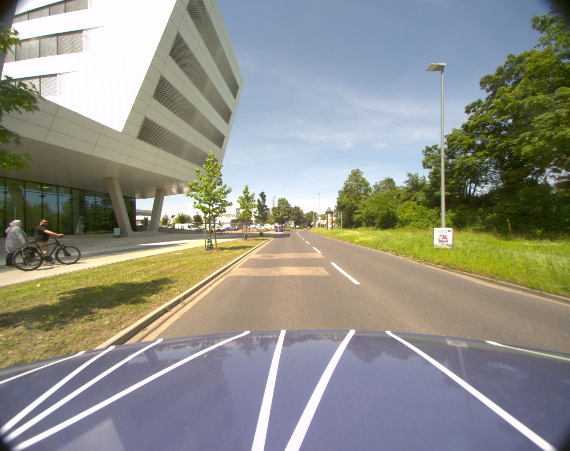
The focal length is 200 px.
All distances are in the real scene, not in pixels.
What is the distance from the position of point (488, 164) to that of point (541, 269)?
24.6m

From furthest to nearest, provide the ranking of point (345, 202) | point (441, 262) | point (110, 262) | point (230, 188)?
point (345, 202) → point (230, 188) → point (110, 262) → point (441, 262)

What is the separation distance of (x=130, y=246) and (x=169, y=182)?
1218cm

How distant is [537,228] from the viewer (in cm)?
1615

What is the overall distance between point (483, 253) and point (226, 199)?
457 inches

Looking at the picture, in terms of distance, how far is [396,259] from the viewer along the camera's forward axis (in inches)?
366

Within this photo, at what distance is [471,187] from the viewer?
1082 inches

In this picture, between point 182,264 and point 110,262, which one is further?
point 110,262

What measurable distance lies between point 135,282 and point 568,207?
24.8 m

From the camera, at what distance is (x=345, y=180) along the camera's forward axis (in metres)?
62.2

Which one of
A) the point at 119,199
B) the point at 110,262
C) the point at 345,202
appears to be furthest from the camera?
the point at 345,202

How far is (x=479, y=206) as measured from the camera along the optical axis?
74.4 feet

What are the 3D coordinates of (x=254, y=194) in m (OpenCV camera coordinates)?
(-3.08, -3.10, 20.60)

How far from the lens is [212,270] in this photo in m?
7.30

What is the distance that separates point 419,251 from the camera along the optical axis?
9.29 m

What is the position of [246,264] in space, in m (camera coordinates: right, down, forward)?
(-1.69, 1.69, 8.90)

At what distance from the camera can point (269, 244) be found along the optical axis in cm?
1794

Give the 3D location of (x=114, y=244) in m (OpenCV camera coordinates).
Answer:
(-14.71, 1.60, 17.48)

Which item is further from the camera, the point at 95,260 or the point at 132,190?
the point at 132,190

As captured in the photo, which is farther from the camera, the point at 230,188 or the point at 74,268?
the point at 230,188

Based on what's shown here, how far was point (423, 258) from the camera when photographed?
860 centimetres

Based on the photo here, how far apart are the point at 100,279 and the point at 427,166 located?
36.6 meters

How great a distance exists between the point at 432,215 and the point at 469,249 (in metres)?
24.4
